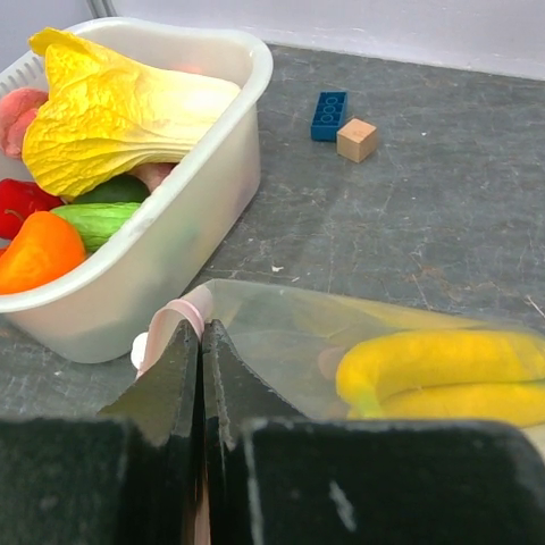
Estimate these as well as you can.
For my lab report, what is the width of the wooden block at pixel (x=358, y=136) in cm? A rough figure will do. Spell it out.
five centimetres
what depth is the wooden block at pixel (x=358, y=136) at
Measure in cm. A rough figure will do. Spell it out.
fifty-one centimetres
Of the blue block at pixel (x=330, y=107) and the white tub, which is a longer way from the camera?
the blue block
